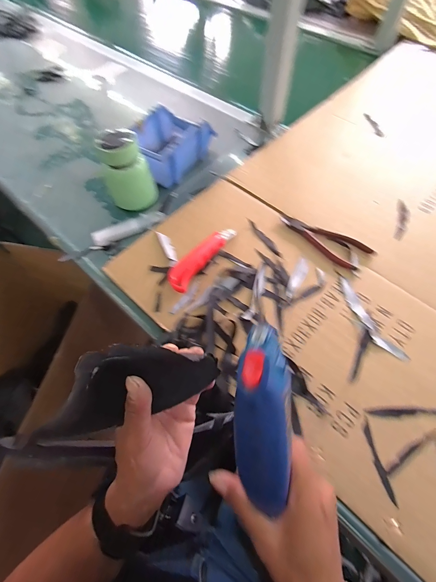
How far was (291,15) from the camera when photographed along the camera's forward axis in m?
0.479

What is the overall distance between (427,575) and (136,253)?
529 mm

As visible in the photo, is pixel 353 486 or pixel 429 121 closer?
pixel 353 486

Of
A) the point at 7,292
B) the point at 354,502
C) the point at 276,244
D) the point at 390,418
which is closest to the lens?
the point at 354,502

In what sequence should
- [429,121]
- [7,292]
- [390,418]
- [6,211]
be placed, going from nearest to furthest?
[390,418] < [429,121] < [7,292] < [6,211]

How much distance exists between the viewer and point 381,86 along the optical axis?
0.700 metres

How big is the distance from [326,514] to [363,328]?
25.4 centimetres

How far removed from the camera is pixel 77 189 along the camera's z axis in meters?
0.623

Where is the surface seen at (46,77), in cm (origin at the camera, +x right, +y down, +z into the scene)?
(-49.9, -62.1, 81.0)

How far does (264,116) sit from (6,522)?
3.066ft

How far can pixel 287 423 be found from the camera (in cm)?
20.0

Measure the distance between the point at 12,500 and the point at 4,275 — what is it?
20.80 inches

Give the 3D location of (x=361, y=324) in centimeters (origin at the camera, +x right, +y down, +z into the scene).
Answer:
(20.7, 4.8, 40.2)

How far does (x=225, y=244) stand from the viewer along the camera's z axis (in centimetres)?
46.7

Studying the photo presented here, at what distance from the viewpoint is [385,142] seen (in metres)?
0.603

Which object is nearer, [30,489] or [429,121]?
[30,489]

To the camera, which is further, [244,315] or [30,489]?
[30,489]

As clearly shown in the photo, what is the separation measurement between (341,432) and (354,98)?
74.1cm

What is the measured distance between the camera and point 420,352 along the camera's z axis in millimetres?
382

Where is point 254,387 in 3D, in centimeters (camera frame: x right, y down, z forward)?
(2.5, 6.6, 18.9)

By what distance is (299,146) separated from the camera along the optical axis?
0.596 m

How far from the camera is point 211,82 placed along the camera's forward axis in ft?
6.871

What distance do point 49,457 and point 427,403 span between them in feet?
1.445
